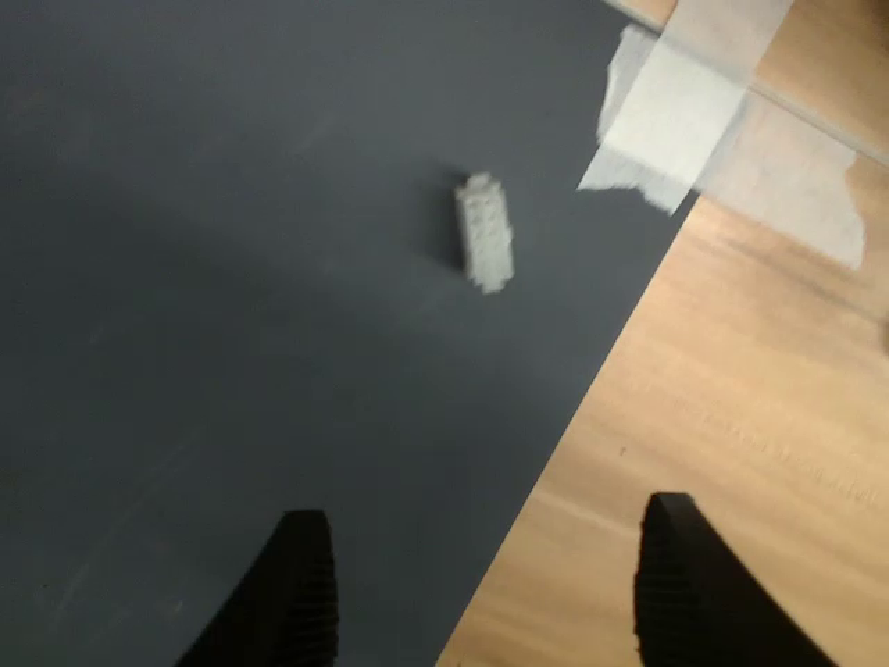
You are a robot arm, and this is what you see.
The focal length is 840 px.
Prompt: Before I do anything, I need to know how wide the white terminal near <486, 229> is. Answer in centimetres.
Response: 1.3 centimetres

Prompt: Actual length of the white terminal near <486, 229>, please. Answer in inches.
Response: 1.3 inches

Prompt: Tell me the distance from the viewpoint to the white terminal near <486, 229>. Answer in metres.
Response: 0.224 metres

